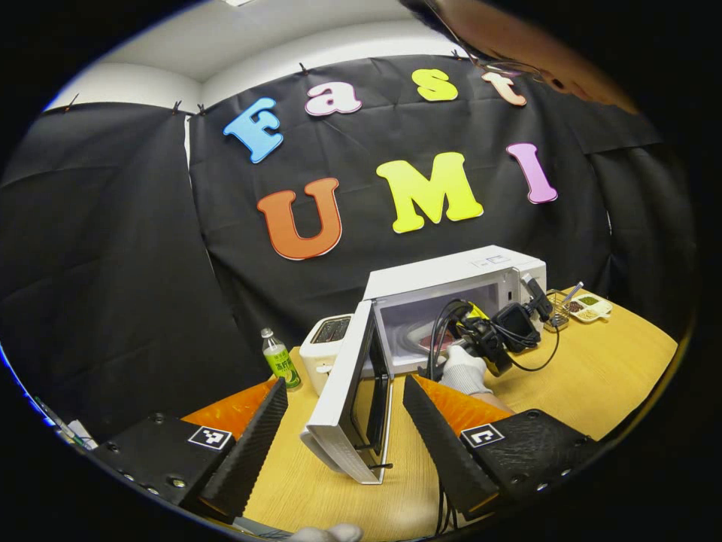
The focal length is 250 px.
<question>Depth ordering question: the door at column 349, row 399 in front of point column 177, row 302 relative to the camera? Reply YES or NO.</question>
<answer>YES</answer>
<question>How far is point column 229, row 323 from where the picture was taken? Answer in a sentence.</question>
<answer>It's 78 cm away.</answer>
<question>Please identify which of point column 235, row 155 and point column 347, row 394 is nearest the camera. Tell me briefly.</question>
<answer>Closer: point column 347, row 394</answer>
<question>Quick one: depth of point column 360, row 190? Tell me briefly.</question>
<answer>Approximately 79 cm.</answer>
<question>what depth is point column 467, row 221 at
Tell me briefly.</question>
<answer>About 79 cm from the camera.</answer>
